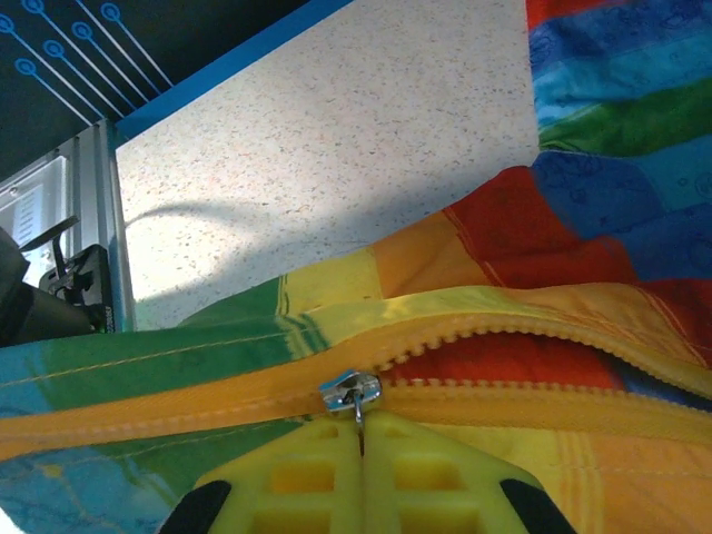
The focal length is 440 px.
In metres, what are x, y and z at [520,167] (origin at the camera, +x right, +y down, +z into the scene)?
(0.106, -0.068, 0.283)

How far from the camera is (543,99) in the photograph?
0.315 meters

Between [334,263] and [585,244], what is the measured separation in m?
0.153

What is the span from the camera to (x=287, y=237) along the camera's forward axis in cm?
33.8

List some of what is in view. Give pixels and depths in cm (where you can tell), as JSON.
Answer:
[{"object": "small silver slider", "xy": [350, 391], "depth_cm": 8.7}, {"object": "orange zipper", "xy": [532, 323]}]

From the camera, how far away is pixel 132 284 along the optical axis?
0.372m

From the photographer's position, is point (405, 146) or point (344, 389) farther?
point (405, 146)

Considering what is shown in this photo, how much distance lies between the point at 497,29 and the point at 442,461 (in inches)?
15.68

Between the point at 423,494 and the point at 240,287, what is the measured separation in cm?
28.7

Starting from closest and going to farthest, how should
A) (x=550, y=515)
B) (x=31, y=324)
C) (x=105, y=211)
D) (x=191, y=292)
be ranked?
(x=550, y=515) → (x=31, y=324) → (x=191, y=292) → (x=105, y=211)

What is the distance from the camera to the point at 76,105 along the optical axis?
1.660ft

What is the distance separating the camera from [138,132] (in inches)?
20.07

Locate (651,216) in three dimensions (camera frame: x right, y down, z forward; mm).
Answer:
(161, -30, 236)

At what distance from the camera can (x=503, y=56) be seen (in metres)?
0.354

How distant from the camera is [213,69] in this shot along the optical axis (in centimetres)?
51.2

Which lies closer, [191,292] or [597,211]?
[597,211]

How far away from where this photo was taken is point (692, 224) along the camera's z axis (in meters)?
0.221

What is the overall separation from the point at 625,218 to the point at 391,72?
0.242 metres
